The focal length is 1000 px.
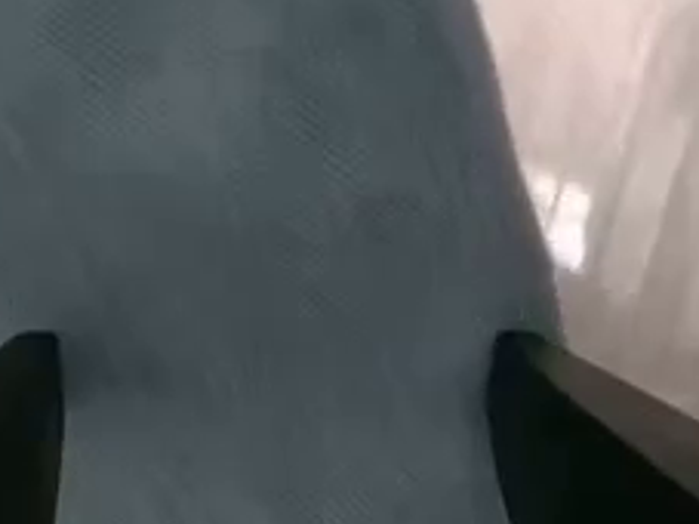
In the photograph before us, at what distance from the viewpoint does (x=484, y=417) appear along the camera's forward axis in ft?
0.410

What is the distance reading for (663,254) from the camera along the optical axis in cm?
14.8

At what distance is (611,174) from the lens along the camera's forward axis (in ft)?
0.485

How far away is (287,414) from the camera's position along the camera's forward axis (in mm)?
122

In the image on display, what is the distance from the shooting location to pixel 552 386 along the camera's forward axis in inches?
3.76

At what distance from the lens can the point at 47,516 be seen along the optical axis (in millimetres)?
95

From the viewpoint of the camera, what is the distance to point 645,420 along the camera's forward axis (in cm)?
8.8

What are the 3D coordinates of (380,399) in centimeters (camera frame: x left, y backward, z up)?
(-0.3, -12.4, -1.6)

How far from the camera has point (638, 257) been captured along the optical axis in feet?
0.484

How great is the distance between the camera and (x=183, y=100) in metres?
0.119

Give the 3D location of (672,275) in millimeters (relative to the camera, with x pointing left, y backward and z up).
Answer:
(-44, -148, -2)
